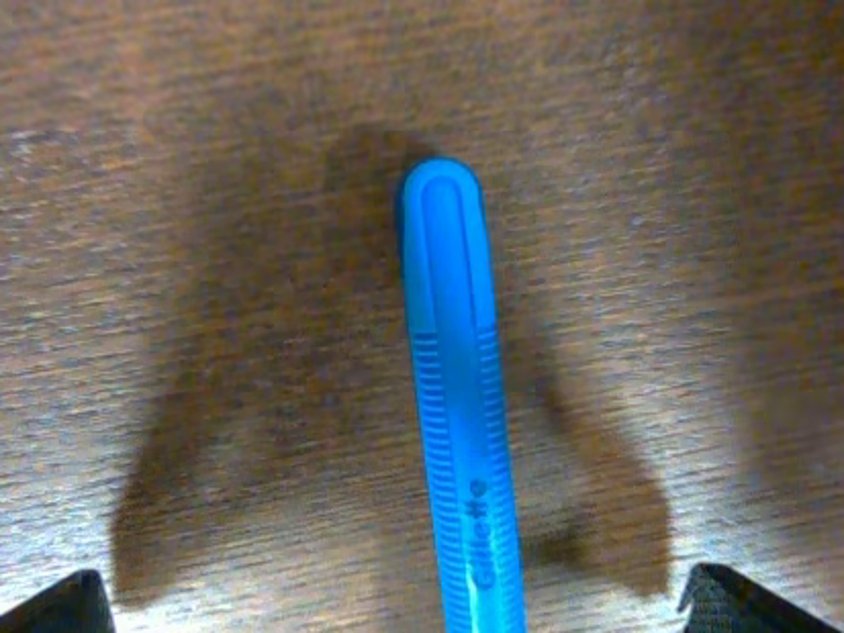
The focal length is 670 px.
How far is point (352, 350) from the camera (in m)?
0.092
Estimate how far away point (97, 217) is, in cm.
8.6
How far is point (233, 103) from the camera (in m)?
0.083
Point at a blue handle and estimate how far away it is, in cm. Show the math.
Location: (442, 223)
Opposite edges: (423, 452), (505, 444)
Span in the image = √((505 − 423)² + (452 − 444)²) = 82 px
True span ≈ 1.0 cm
Depth = focal length × true span / span in the image = 670 × 1.0 / 82 = 8.2 cm
